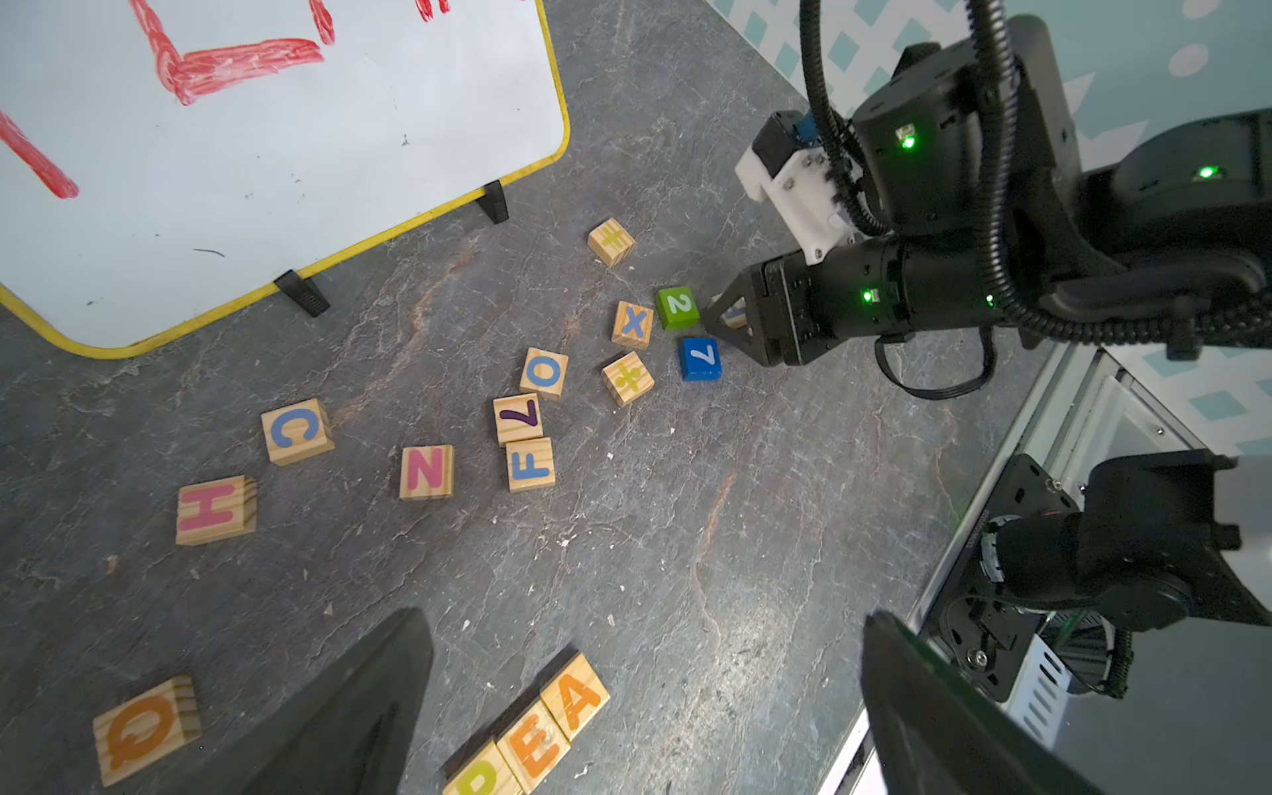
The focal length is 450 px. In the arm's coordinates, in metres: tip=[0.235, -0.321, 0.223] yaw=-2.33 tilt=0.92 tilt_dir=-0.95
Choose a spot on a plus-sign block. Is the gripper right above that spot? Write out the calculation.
Plus-sign block: at (629, 379)
Where the gripper would land: (561, 615)
Error right in the picture ~ 0.040 m
Error up in the picture ~ 0.152 m
Picture right, in the arm's axes = (cos(yaw), sin(yaw)) = (cos(-2.33), sin(-2.33)) = (-0.688, -0.725)
Picture up, in the arm's axes = (-sin(yaw), cos(yaw)) = (0.725, -0.688)
Move = error right * picture right + error up * picture up = 0.040 * (-0.688, -0.725) + 0.152 * (0.725, -0.688) = (0.083, -0.134) m
New position = tip + move = (0.235, -0.321) + (0.083, -0.134) = (0.318, -0.455) m
Length of the move = sqrt(0.083**2 + (-0.134)**2) = 0.158 m
Lined up (within 0.02 m)? 0.158 >= 0.02, so no
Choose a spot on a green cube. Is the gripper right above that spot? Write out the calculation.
Green cube: at (678, 310)
Where the gripper would land: (561, 615)
Error right in the picture ~ 0.081 m
Error up in the picture ~ 0.216 m
Picture right, in the arm's axes = (cos(yaw), sin(yaw)) = (cos(-2.33), sin(-2.33)) = (-0.688, -0.725)
Picture up, in the arm's axes = (-sin(yaw), cos(yaw)) = (0.725, -0.688)
Move = error right * picture right + error up * picture up = 0.081 * (-0.688, -0.725) + 0.216 * (0.725, -0.688) = (0.101, -0.207) m
New position = tip + move = (0.235, -0.321) + (0.101, -0.207) = (0.336, -0.528) m
Length of the move = sqrt(0.101**2 + (-0.207)**2) = 0.230 m
Lined up (within 0.02 m)? 0.230 >= 0.02, so no
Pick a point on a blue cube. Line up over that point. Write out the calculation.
Blue cube: at (699, 352)
Where the gripper would land: (561, 615)
Error right in the picture ~ 0.098 m
Error up in the picture ~ 0.181 m
Picture right, in the arm's axes = (cos(yaw), sin(yaw)) = (cos(-2.33), sin(-2.33)) = (-0.688, -0.725)
Picture up, in the arm's axes = (-sin(yaw), cos(yaw)) = (0.725, -0.688)
Move = error right * picture right + error up * picture up = 0.098 * (-0.688, -0.725) + 0.181 * (0.725, -0.688) = (0.064, -0.196) m
New position = tip + move = (0.235, -0.321) + (0.064, -0.196) = (0.299, -0.517) m
Length of the move = sqrt(0.064**2 + (-0.196)**2) = 0.206 m
Lined up to begin with (within 0.02 m)? 0.206 >= 0.02, so no
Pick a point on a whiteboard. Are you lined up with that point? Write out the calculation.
Whiteboard: at (222, 183)
Where the gripper would land: (561, 615)
Error right in the picture ~ -0.214 m
Error up in the picture ~ 0.214 m
Picture right, in the arm's axes = (cos(yaw), sin(yaw)) = (cos(-2.33), sin(-2.33)) = (-0.688, -0.725)
Picture up, in the arm's axes = (-sin(yaw), cos(yaw)) = (0.725, -0.688)
Move = error right * picture right + error up * picture up = -0.214 * (-0.688, -0.725) + 0.214 * (0.725, -0.688) = (0.302, 0.008) m
New position = tip + move = (0.235, -0.321) + (0.302, 0.008) = (0.537, -0.313) m
Length of the move = sqrt(0.302**2 + 0.008**2) = 0.302 m
Lined up (within 0.02 m)? 0.302 >= 0.02, so no
